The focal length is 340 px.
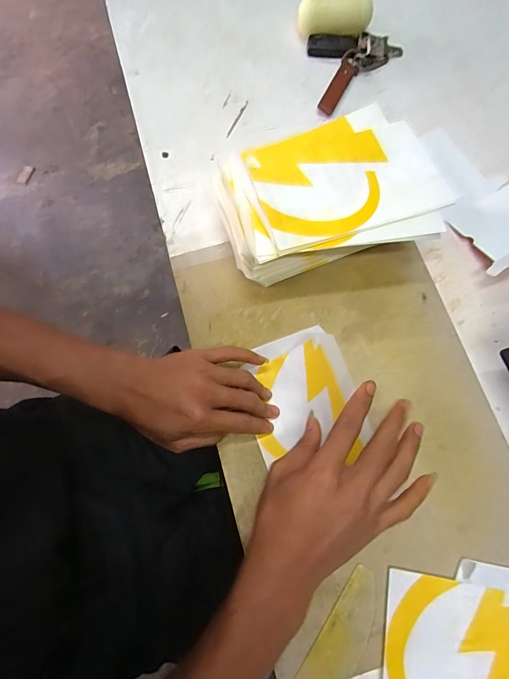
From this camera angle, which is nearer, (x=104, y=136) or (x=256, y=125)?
(x=256, y=125)

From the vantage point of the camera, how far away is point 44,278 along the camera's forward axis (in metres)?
1.208

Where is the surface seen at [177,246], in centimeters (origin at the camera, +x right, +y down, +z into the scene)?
(-9.3, -11.3, 41.4)

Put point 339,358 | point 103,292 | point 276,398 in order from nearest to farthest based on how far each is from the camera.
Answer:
point 339,358 < point 276,398 < point 103,292

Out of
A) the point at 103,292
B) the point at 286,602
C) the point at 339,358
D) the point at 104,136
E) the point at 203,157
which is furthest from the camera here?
the point at 104,136

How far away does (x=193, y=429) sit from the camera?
294 mm

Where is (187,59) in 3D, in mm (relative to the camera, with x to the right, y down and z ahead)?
(-93, -385, 468)

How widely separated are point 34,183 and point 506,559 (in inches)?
66.86

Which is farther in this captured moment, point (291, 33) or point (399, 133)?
point (291, 33)

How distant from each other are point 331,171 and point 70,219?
1.219 metres

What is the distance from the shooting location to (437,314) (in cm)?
37.1

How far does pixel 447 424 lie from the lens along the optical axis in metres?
0.346

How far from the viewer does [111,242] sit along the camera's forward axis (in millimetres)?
1193

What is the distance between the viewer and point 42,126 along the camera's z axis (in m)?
1.343

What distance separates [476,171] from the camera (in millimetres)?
417

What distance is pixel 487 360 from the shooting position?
14.39 inches

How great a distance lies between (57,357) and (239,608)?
0.832ft

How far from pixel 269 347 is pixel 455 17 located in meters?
0.534

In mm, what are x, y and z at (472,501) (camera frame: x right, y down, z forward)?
(211, 156, 328)

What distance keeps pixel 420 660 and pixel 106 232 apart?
1304 millimetres

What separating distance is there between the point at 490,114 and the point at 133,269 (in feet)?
3.322

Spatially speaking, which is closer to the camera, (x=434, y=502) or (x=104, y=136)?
(x=434, y=502)

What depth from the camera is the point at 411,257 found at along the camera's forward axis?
38.9 centimetres
